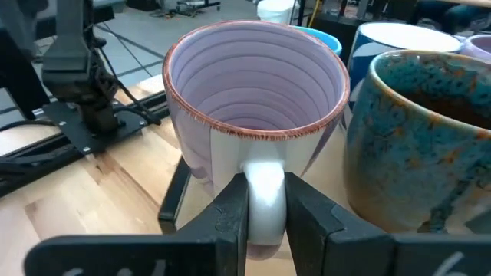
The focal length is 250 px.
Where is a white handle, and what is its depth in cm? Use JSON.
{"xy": [265, 172], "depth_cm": 9.9}
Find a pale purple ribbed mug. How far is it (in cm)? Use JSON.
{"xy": [476, 48], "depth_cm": 20.4}
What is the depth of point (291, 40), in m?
0.142
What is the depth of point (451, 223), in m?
0.144
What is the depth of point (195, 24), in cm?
388.8
